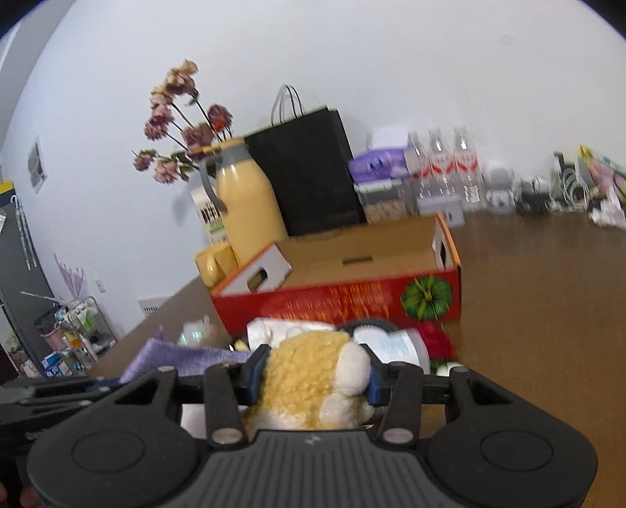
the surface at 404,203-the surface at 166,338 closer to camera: surface at 166,338
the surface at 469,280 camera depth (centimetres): 38.1
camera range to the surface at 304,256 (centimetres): 58.6
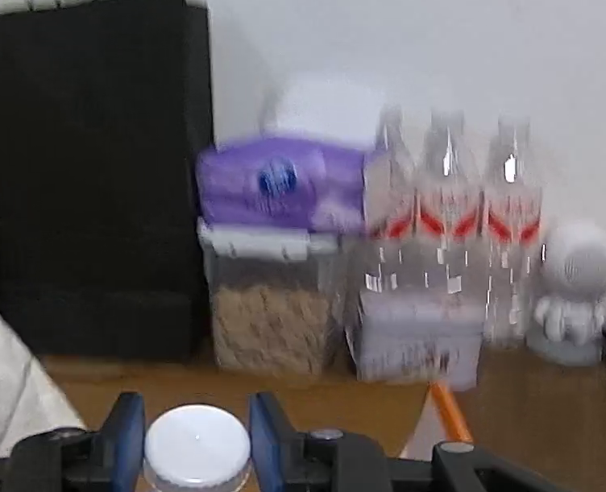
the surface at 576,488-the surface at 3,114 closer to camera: surface at 576,488
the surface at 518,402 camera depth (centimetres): 46.5
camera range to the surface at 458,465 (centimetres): 8.9
